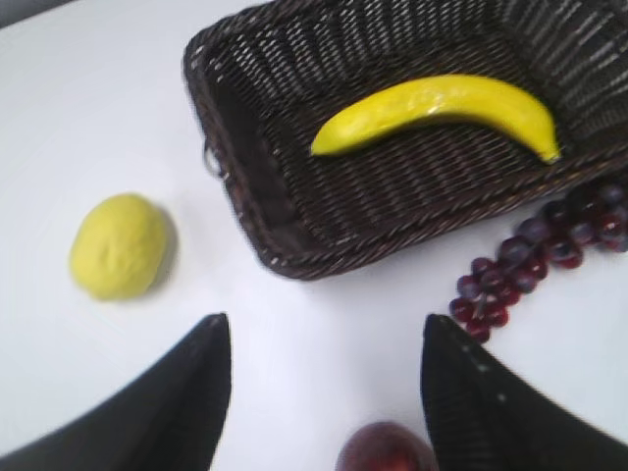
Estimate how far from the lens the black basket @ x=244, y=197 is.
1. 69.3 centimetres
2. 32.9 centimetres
2.

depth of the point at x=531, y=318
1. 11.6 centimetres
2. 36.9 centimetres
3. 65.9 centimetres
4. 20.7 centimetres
2.

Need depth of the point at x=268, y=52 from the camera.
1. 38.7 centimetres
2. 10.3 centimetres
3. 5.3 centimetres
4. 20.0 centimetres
1.

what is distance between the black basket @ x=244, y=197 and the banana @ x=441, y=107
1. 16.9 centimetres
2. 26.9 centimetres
1.

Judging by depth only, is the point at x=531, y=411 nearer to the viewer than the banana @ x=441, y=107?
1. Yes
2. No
1.

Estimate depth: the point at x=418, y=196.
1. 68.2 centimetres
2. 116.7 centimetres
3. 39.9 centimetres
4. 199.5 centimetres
3.

